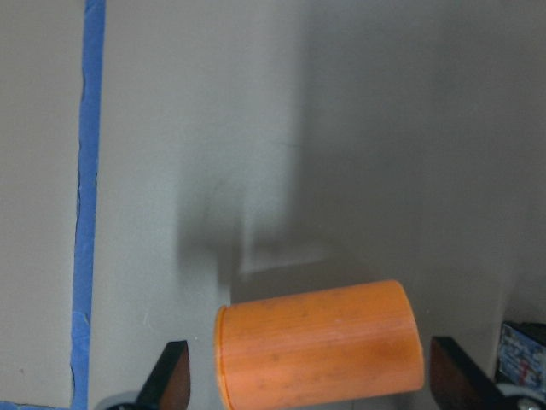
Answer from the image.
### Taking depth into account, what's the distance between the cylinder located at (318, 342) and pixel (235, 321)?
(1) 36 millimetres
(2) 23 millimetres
(1)

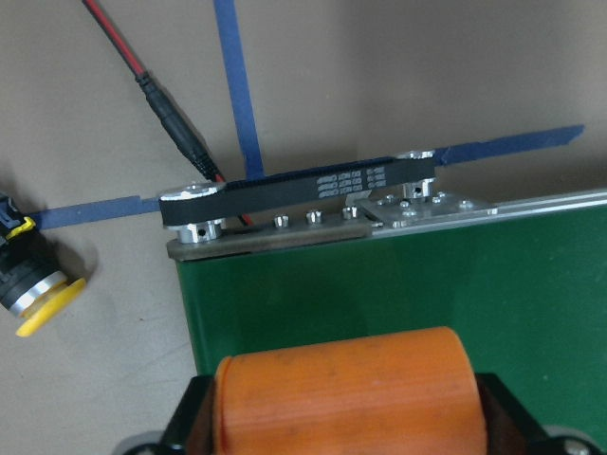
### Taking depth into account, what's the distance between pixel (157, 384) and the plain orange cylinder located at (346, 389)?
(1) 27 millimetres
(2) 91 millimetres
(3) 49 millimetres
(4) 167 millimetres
(4)

